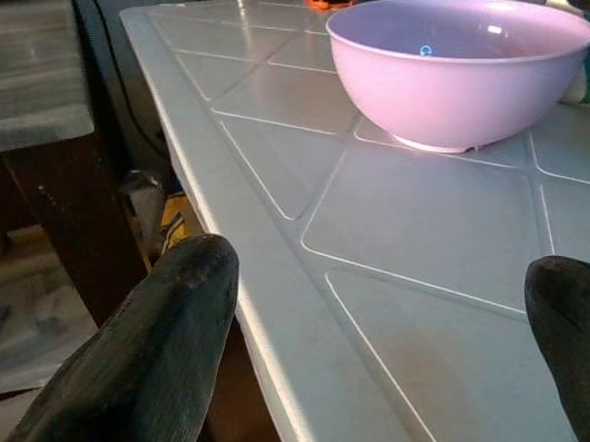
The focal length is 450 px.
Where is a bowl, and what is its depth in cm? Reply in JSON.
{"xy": [454, 74], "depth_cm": 20.4}
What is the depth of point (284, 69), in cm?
38.8
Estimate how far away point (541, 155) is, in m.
0.26
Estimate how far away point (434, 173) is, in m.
0.25
